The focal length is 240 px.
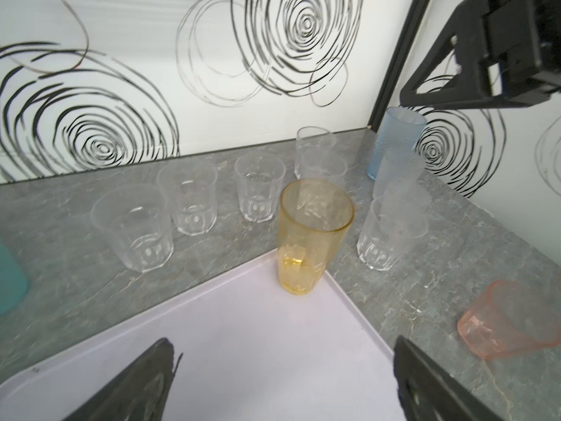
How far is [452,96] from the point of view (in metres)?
0.185

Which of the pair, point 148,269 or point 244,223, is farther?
point 244,223

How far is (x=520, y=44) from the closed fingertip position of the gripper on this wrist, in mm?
217

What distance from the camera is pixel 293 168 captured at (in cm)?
55.8

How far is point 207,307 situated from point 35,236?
287 mm

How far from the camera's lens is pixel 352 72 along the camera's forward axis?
2.162ft

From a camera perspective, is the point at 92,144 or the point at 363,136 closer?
the point at 92,144

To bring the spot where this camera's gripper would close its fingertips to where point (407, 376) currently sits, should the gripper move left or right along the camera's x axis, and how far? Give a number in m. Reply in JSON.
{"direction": "right", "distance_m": 0.044}

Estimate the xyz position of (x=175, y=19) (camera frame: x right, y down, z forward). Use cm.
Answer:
(-18.9, -32.2, 43.4)

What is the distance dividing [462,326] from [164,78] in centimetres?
64.5

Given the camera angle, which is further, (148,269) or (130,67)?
(130,67)

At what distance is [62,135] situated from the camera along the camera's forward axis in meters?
0.460

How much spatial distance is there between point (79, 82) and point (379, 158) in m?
0.598

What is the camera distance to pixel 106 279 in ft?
1.063

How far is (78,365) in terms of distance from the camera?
25.2 cm

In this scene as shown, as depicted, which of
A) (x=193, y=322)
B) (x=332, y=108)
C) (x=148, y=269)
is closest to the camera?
(x=193, y=322)

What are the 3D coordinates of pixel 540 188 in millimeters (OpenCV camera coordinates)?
(541, -43, 479)

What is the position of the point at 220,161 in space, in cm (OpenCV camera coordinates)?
(-13.6, -10.3, 54.3)

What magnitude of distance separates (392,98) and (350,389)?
0.754m

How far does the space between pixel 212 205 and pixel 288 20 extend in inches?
16.45

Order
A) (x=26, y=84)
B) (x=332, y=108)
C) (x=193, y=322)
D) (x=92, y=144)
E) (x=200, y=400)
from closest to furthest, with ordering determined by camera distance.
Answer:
1. (x=200, y=400)
2. (x=193, y=322)
3. (x=26, y=84)
4. (x=92, y=144)
5. (x=332, y=108)

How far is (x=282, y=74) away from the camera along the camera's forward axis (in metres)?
0.578

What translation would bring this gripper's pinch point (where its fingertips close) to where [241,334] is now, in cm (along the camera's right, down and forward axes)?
(-4.9, 9.2, 19.7)

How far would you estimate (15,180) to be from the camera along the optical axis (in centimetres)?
46.0

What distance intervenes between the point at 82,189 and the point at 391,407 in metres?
0.567

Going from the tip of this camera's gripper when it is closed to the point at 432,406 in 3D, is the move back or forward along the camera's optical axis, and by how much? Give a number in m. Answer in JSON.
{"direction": "back", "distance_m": 0.024}

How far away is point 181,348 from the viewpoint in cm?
27.3
